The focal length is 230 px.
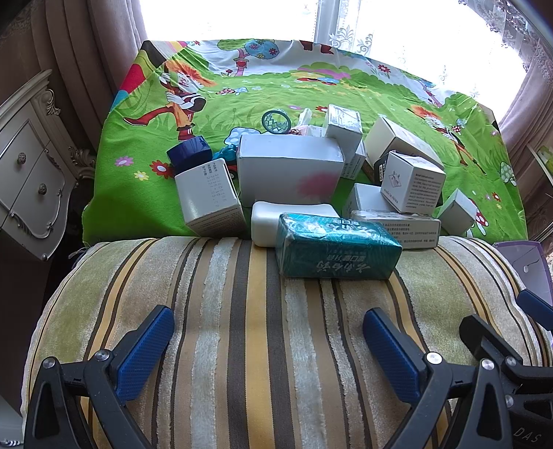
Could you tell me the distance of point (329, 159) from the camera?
18.2 centimetres

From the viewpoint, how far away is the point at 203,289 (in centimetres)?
11.5

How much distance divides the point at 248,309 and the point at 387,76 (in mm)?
762

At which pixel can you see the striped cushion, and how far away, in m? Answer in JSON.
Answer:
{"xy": [236, 319], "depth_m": 0.101}

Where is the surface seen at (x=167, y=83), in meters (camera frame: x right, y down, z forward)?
(-0.196, -0.266, 0.325)

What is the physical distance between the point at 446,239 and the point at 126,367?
26.3 centimetres

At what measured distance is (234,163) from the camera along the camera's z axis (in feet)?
0.775

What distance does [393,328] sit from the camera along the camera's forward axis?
0.267ft

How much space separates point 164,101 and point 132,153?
154mm

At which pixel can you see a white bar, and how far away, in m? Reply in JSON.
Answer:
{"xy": [269, 221], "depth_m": 0.147}

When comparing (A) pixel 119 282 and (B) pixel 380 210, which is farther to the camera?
(B) pixel 380 210

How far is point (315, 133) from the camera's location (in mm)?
236

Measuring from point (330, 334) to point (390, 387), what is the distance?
40 millimetres

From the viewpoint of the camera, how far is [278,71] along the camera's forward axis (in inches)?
19.25

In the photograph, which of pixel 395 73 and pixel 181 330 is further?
pixel 395 73

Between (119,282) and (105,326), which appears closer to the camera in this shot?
(105,326)

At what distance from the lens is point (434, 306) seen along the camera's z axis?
0.338 feet

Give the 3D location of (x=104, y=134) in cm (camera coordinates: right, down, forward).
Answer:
(-22.3, -12.4, 21.7)

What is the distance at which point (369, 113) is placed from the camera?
14.98 inches
